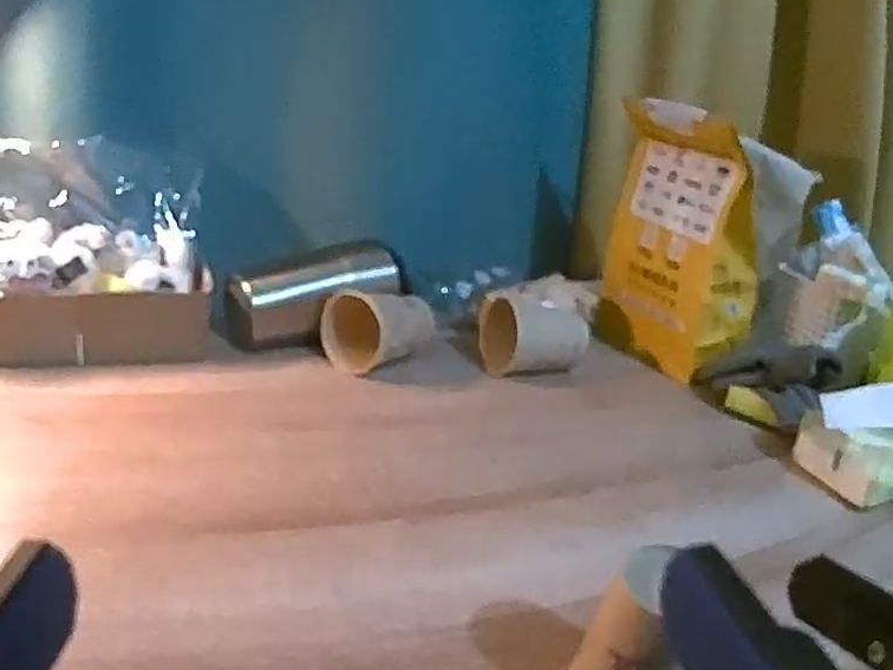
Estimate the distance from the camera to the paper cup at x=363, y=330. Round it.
63 centimetres, roughly.
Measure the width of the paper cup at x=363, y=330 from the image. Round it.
The paper cup at x=363, y=330: about 6 centimetres.
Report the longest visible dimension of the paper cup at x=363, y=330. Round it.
Roughly 10 centimetres.
